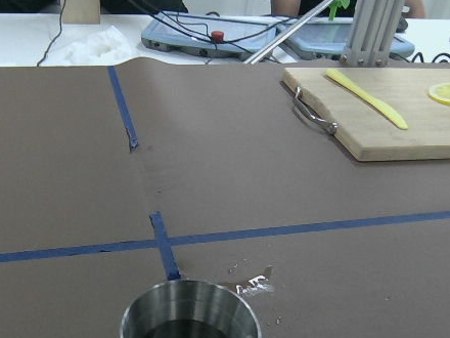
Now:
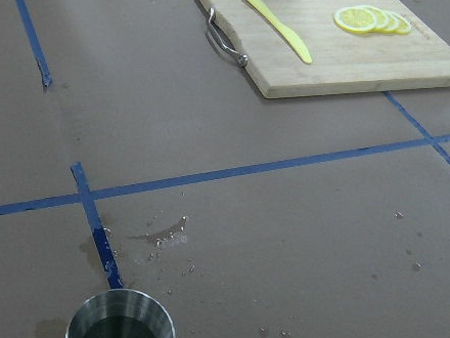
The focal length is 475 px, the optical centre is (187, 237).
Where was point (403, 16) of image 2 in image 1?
out of view
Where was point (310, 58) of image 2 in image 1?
[406, 125]
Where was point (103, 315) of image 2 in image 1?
[172, 316]
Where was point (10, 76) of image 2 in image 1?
[100, 140]
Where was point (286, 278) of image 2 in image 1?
[396, 337]
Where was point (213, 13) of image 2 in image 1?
[299, 91]
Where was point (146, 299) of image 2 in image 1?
[219, 292]
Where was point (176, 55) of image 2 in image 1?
[262, 126]
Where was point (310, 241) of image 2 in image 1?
[423, 299]
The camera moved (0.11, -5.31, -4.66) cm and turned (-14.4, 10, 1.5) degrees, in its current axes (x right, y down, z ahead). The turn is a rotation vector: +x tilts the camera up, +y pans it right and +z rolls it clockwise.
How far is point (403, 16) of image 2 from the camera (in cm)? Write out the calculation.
Same point in image 1: out of view, so can't triangulate
Estimated depth ≈ 70.1 cm
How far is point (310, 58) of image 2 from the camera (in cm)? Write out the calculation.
Same point in image 1: (406, 125)
Lens distortion: small
With the camera's turn undone = (406, 125) rotated by (14.4, -10, -1.5) degrees = (323, -5)
Parallax in y = -5 − 58 = -63 px
Pixels from centre = -5 − 237 = -242 px
Depth = (focal length × move down − pixels from centre × move ahead) / parallax = (475 × (-5.31) − (-242) × (-4.66)) / (-63) = (-2522.25 − 1127.72) / (-63) = -3649.97 / (-63) = 57.9 cm
